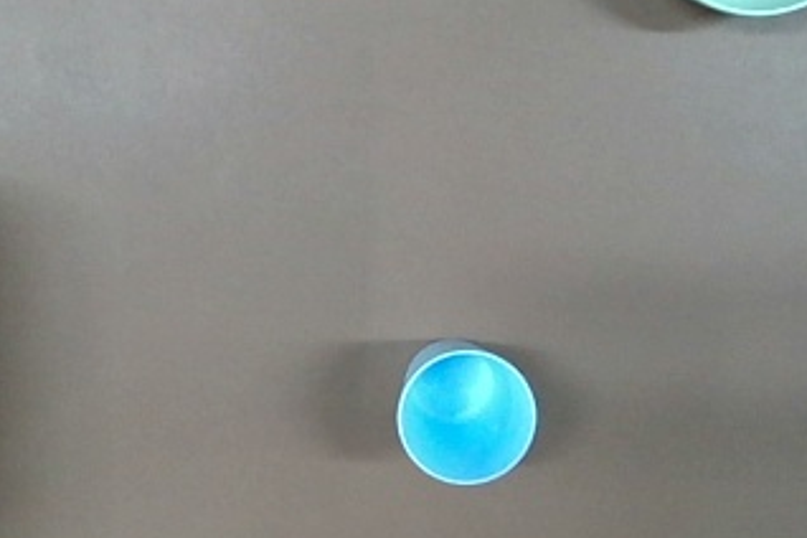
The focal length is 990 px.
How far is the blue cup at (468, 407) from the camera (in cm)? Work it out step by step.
True span ≈ 8.2 cm
Endpoints: (447, 479), (486, 351)
Span in the image = sqrt((486 - 447)^2 + (479 - 351)^2) = 134 px
Distance from the camera = focal length * true span / span in the image = 990 * 8.2 / 134 = 60.6 cm
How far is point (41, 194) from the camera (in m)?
0.621
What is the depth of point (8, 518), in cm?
64.9
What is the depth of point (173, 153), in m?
0.615
